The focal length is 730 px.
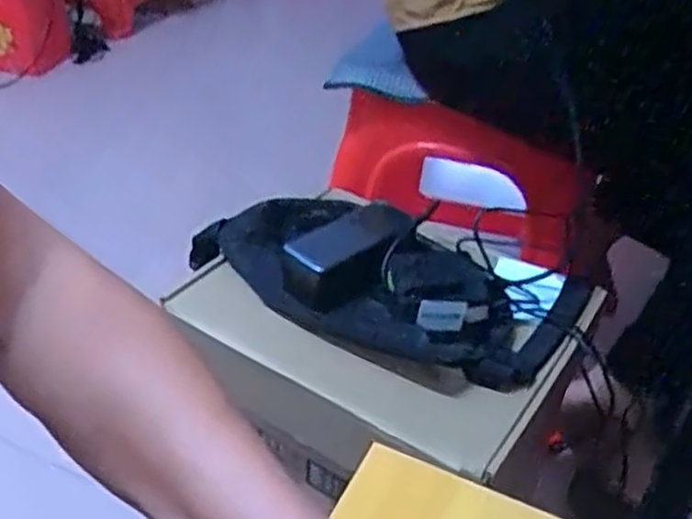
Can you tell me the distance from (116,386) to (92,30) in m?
2.488

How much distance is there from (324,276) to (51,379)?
375 millimetres

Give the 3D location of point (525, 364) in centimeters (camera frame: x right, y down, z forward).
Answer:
(14.6, 8.6, 59.4)

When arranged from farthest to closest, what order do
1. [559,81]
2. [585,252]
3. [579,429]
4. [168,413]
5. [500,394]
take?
[585,252], [579,429], [559,81], [500,394], [168,413]

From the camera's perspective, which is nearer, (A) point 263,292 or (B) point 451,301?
(B) point 451,301

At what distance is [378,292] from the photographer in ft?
2.016

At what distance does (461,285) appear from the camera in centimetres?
61.9

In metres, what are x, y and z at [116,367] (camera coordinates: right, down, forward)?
(-0.087, 0.041, 0.275)

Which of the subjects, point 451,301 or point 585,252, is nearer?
point 451,301

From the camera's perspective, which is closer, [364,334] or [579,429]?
[364,334]

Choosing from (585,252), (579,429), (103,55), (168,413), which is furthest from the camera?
(103,55)

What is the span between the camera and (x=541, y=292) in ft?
2.227

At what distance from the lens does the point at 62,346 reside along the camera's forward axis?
0.917 feet

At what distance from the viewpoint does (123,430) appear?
0.268 meters

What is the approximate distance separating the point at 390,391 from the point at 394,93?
1.352 feet

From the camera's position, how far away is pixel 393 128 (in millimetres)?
889

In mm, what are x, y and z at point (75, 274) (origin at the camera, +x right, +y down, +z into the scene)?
(-111, 6, 299)

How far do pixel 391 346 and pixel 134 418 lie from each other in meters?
0.351

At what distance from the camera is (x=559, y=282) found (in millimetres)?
694

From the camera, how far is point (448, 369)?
581 mm

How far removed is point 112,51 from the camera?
244.7cm

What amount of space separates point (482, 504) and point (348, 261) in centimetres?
33.0

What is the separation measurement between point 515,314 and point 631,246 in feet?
1.703
